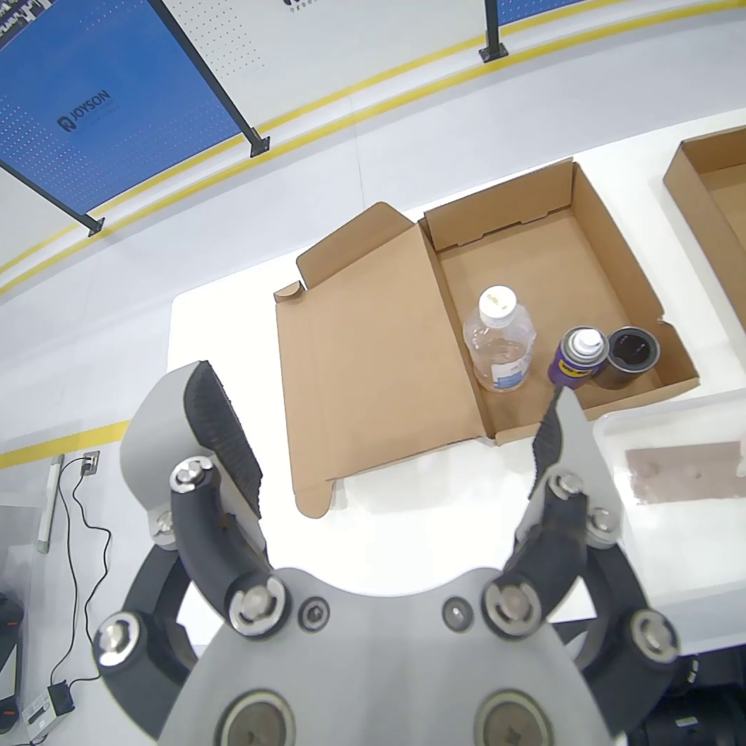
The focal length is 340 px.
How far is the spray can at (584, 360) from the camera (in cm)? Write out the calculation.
Physical span: about 4.4 cm
Edge pixels: (558, 349), (600, 368)
Span in pixels = sqrt((600 - 558)^2 + (368 - 349)^2) = 46 px
Distance = focal length * physical span / span in pixels = 340 * 4.4 / 46 = 32.5 cm
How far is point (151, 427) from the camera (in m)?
0.09
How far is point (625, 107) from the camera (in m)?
1.44
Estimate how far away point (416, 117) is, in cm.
177.9
